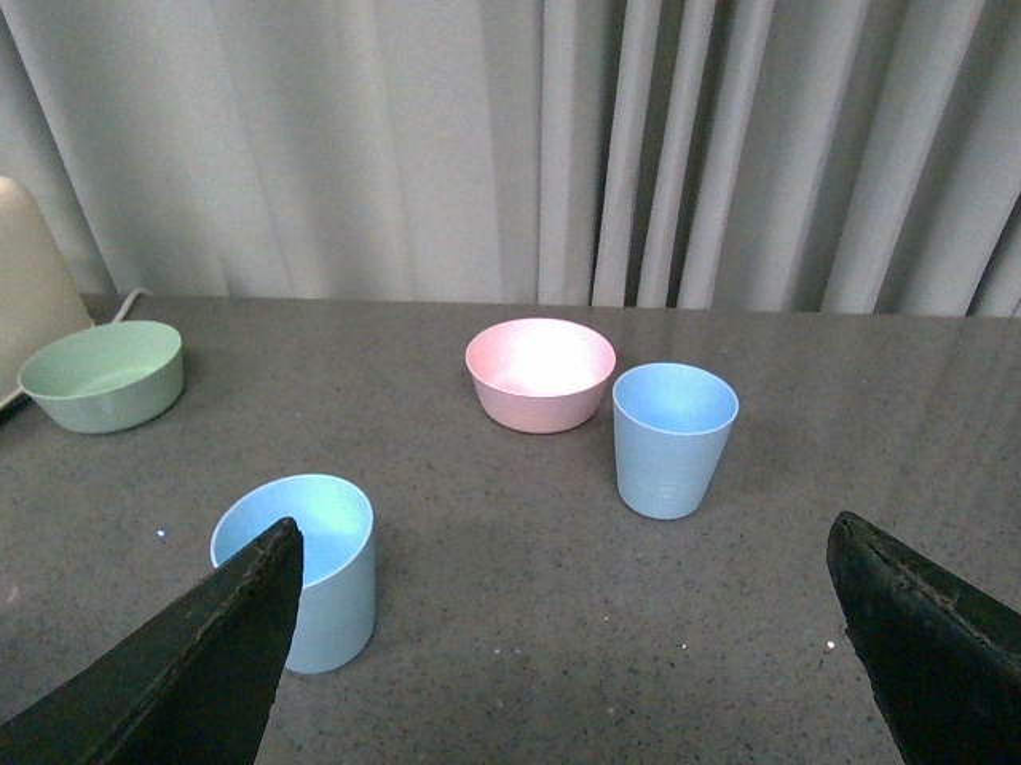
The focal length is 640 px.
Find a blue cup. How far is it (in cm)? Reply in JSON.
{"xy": [675, 410], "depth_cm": 43.6}
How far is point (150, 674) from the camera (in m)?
0.066
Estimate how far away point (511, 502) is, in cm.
43.5
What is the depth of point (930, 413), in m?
0.522
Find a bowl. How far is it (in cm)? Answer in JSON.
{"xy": [540, 370], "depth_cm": 56.0}
